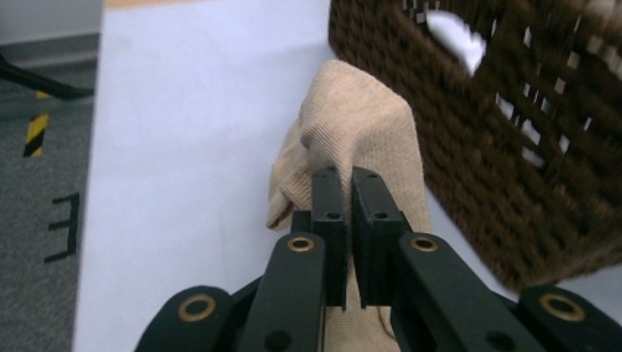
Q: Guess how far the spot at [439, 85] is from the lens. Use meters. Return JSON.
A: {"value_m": 0.173}
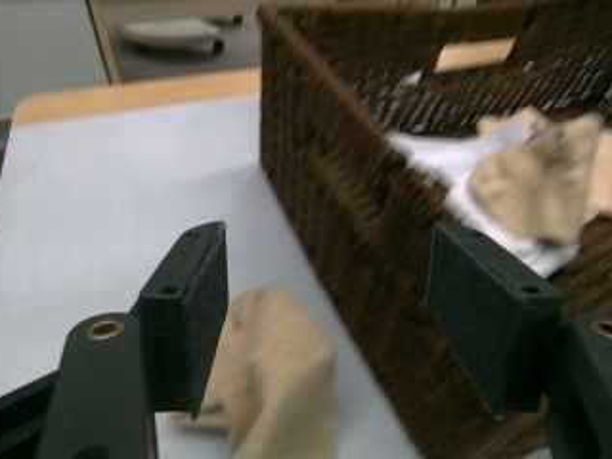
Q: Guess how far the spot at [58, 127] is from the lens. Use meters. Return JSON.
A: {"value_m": 0.367}
